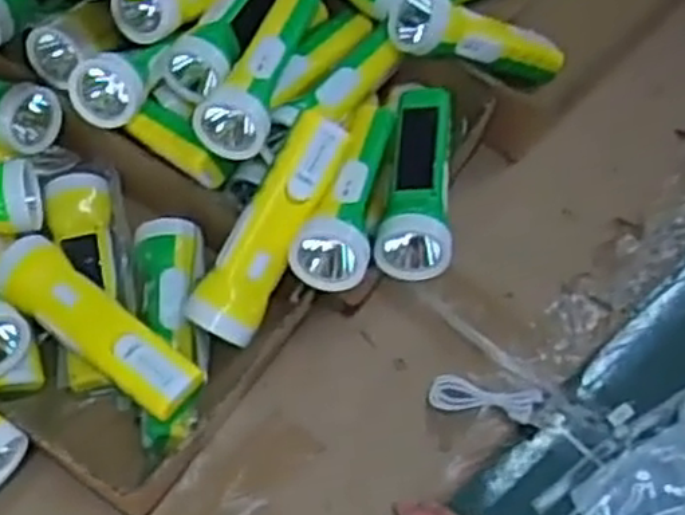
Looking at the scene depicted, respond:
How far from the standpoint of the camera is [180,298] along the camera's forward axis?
2.297 feet

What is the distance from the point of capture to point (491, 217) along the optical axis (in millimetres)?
856

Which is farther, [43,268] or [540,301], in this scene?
[540,301]

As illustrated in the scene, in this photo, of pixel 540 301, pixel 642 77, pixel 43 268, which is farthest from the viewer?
pixel 642 77

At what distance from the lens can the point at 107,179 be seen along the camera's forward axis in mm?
769

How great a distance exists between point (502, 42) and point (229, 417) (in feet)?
1.293

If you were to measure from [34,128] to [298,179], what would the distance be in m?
0.238

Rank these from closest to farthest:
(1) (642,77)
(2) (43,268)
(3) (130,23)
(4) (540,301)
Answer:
1. (2) (43,268)
2. (3) (130,23)
3. (4) (540,301)
4. (1) (642,77)

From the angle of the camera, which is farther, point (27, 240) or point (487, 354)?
point (487, 354)

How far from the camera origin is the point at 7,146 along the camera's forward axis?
29.24 inches

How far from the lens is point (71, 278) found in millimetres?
665

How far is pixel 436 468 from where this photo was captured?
735mm

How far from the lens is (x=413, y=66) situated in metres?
0.849

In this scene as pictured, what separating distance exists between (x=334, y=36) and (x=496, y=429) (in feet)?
1.164

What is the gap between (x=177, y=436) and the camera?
2.101 ft

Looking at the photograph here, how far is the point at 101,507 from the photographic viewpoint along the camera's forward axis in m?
0.664

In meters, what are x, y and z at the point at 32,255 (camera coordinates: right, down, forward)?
(-0.225, -0.001, 0.677)

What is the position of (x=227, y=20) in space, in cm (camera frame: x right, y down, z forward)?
(-9.3, -19.2, 76.3)

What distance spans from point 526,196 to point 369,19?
0.212m

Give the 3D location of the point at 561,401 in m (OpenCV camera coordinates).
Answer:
(0.174, 0.115, 0.779)

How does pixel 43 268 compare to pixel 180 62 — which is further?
pixel 180 62

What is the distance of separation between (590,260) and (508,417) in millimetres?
169

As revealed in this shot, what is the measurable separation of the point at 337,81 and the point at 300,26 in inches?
2.15
